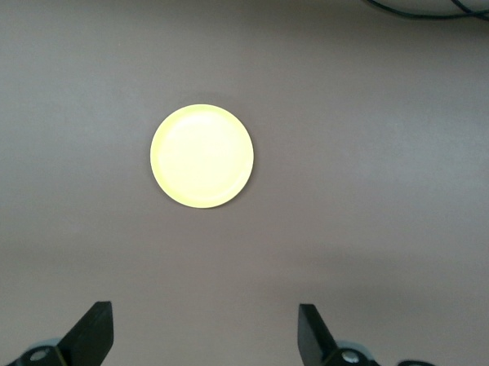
Would the tool's pointing direction hit within 50 mm of the yellow plate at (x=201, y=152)? no
What is the remaining forward travel for the fingers to reach the yellow plate, in millimeters? Tell me briefly. 430 mm along the approach axis.
